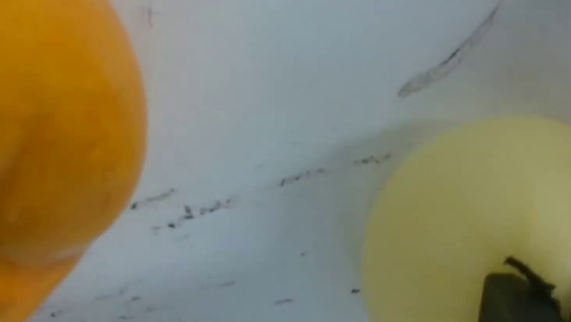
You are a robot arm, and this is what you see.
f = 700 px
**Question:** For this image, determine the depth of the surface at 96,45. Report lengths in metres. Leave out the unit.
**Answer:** 0.102

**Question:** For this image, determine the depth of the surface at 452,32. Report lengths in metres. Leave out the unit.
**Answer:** 0.140

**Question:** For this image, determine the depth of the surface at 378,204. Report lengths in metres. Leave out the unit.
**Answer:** 0.145

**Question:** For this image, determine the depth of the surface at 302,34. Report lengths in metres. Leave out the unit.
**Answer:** 0.142

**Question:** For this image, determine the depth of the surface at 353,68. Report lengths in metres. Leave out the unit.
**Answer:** 0.143

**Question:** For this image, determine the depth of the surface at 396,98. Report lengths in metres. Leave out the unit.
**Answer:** 0.144

